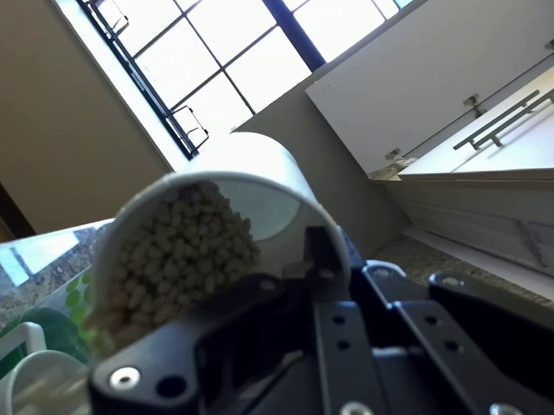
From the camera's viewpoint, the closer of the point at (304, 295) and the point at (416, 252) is the point at (304, 295).
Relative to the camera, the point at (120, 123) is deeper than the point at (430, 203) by 0.60 m.
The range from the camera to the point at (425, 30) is 1.87 m.
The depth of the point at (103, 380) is 0.08 m.
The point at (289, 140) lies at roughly 1.99 m from the camera.
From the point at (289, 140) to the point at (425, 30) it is 0.74 m.
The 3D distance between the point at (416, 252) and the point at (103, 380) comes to 1.76 m.
